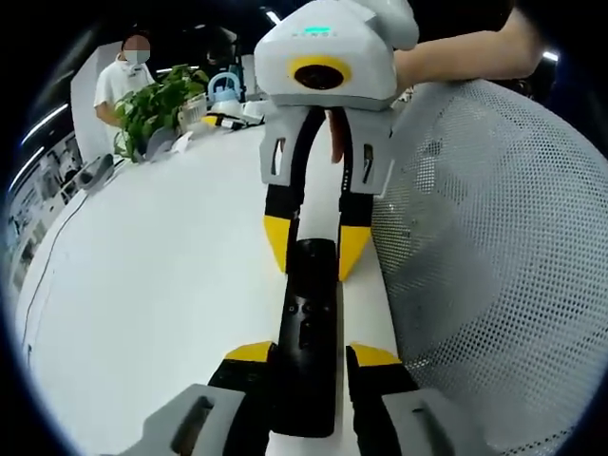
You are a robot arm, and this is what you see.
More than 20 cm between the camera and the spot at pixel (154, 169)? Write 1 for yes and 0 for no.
1
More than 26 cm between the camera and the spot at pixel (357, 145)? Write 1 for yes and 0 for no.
0
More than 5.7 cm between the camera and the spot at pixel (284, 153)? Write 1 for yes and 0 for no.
1
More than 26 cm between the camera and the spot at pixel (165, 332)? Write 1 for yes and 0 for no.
0
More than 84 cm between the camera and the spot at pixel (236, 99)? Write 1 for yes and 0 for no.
0
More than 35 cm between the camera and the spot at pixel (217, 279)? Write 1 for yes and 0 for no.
0
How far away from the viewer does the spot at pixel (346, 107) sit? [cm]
10.3
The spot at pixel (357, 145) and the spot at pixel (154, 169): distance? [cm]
48.9
